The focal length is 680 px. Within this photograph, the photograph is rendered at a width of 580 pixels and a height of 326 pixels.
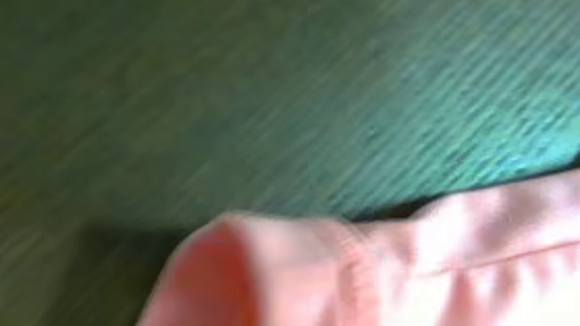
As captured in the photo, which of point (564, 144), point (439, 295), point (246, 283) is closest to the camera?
point (246, 283)

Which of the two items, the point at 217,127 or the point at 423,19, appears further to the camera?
the point at 423,19

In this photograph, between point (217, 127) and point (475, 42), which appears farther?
point (475, 42)

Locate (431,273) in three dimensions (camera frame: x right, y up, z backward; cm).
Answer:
(2.7, -2.2, -14.0)

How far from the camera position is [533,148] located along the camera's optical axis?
16.1 centimetres

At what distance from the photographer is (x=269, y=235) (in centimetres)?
12.0

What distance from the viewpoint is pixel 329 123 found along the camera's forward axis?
0.471 feet

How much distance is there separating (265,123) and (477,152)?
48mm

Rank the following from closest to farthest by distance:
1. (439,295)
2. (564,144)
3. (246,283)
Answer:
(246,283), (439,295), (564,144)

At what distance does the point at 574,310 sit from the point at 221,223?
80 millimetres

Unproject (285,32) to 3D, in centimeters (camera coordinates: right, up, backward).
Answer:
(-0.1, 2.7, -14.3)

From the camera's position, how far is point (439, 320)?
13.9 cm

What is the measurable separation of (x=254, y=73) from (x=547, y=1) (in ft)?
0.242

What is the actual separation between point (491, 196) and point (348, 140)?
33 millimetres

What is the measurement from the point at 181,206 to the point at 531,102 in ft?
0.274

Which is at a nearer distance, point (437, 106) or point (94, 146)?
point (94, 146)

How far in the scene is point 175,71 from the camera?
0.133 meters

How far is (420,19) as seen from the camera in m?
0.155

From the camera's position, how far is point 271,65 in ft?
0.462

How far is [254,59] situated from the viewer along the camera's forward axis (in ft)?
0.459

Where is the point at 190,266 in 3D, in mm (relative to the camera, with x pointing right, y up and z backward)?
(-19, -19, -123)

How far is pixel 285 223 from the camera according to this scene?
0.124 metres

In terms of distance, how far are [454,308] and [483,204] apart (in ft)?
0.077
